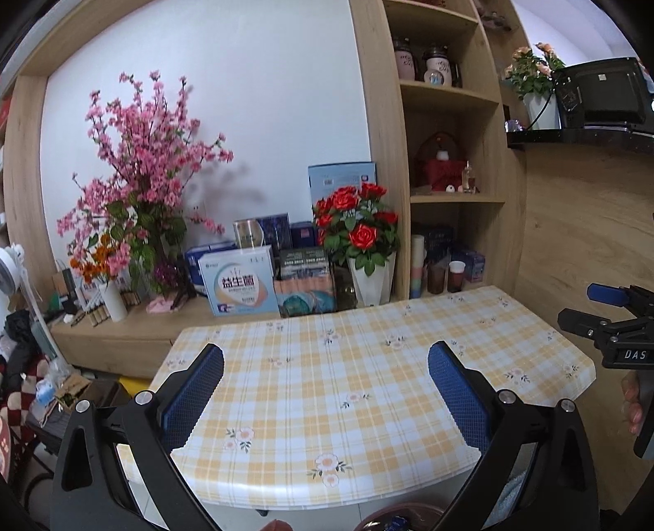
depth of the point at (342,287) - 1042mm.
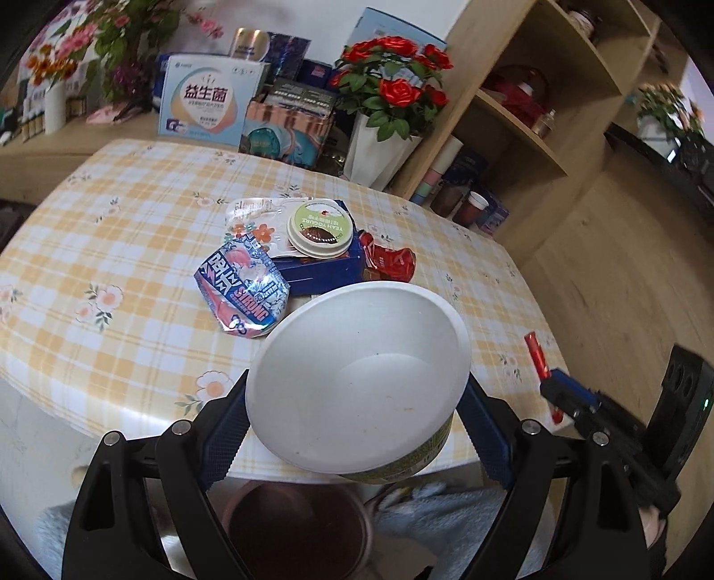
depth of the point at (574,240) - 663mm.
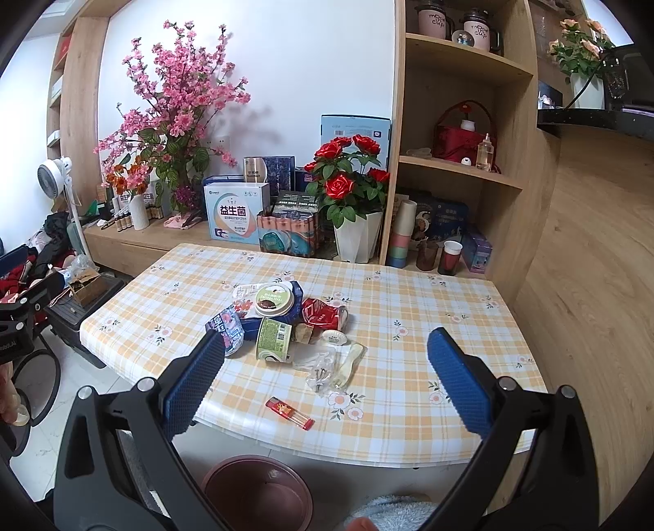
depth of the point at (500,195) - 727mm.
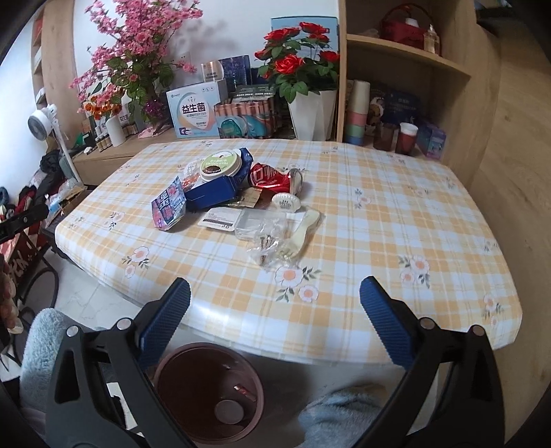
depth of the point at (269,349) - 224mm.
